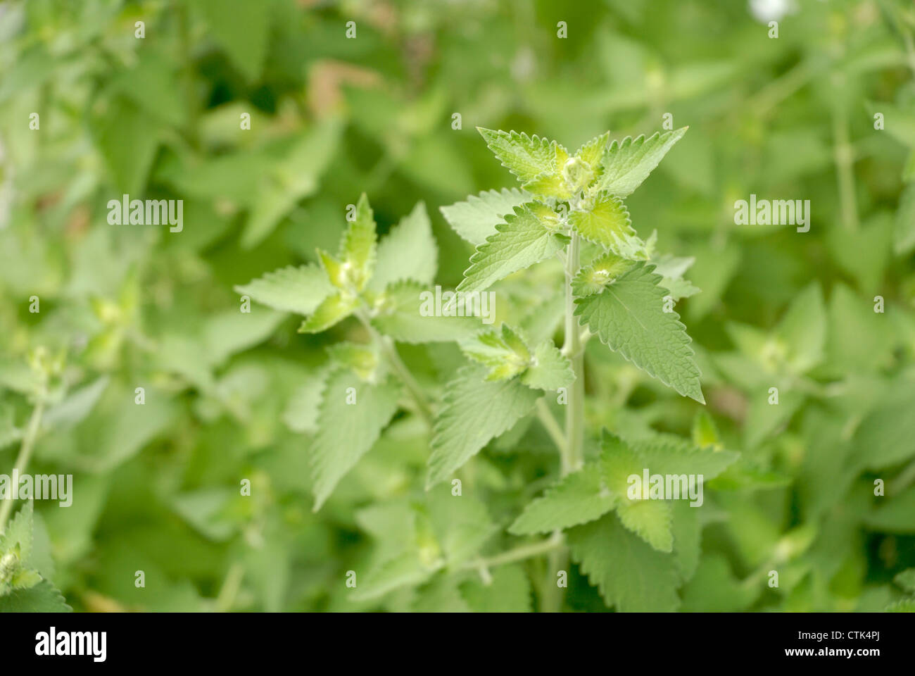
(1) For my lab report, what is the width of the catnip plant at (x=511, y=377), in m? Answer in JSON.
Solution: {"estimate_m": 0.172}
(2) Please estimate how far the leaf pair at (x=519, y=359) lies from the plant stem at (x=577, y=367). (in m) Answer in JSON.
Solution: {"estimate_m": 0.024}
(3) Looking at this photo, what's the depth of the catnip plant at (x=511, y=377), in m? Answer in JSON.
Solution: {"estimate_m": 0.412}
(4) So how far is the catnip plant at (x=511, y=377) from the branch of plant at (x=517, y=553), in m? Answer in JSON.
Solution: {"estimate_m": 0.089}
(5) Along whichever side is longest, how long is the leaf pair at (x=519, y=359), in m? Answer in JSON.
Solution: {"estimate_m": 0.040}
